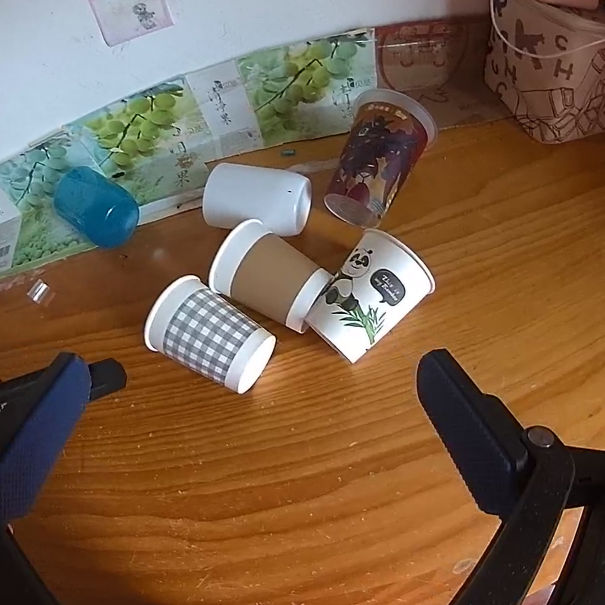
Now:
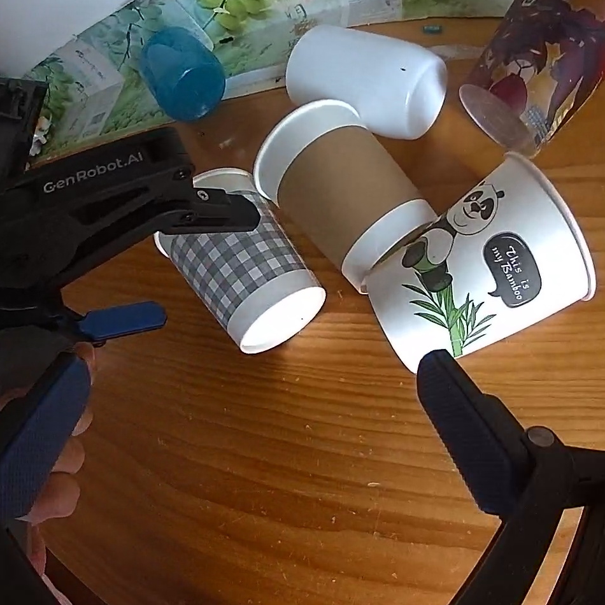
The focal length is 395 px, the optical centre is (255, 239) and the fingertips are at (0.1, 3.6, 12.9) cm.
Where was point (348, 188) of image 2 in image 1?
[279, 272]
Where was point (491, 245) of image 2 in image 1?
[373, 278]
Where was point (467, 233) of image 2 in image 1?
[358, 276]
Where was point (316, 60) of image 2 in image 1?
[227, 192]
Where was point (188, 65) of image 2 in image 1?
[112, 201]
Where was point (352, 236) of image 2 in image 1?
[290, 300]
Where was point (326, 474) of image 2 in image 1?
[320, 453]
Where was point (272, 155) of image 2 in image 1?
[223, 264]
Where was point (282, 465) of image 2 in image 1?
[286, 462]
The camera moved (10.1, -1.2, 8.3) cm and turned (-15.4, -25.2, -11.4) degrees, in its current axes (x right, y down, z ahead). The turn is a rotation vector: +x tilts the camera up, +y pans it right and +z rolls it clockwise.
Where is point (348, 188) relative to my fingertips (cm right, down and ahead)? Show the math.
Match in image 1: (279, 272)
Lens distortion: small
Corrected for the turn = (279, 272) rotated by (15.4, 25.2, 11.4) degrees = (476, 185)
Shift in x = 476 - 348 = 128 px
Pixels from centre = 476 - 255 = 221 px
Depth = (focal length * move right - pixels from centre * move ahead) / shift = (395 * 10.1 - 221 * 8.3) / 128 = (3989.5 - 1834.3) / 128 = 2155.2 / 128 = 16.8 cm
Right of the camera ≈ 4.1 cm
Down from the camera ≈ -2.3 cm
Offset = (right, down, depth) - fingertips = (4.1, -2.3, 16.8) - (0.1, 3.6, 12.9) = (4.0, -5.9, 3.9) cm
Between the fingers? no
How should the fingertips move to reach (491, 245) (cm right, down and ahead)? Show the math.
Match in image 1: (373, 278)
Lens distortion: too large to triangulate
Depth ≈ 12.1 cm
Right of the camera ≈ 8.3 cm
Down from the camera ≈ 0.2 cm
Offset = (right, down, depth) - fingertips = (8.3, 0.2, 12.1) - (0.1, 3.6, 12.9) = (8.2, -3.4, -0.8) cm
Between the fingers? no
